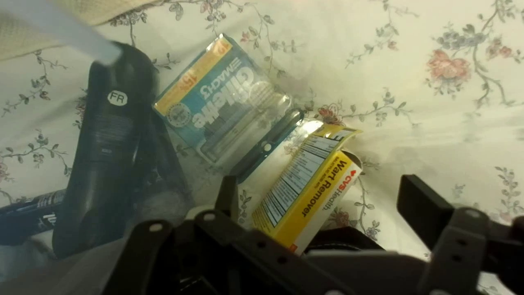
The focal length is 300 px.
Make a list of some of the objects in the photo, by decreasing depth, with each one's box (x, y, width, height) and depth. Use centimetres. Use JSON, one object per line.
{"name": "dark blue tube", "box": [0, 189, 66, 56], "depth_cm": 27.8}
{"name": "Gillette razor blade package", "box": [154, 34, 137, 138], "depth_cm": 26.0}
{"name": "black plastic bottle", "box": [53, 43, 103, 215], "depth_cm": 25.1}
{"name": "yellow wart remover box", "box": [252, 124, 110, 130], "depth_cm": 21.7}

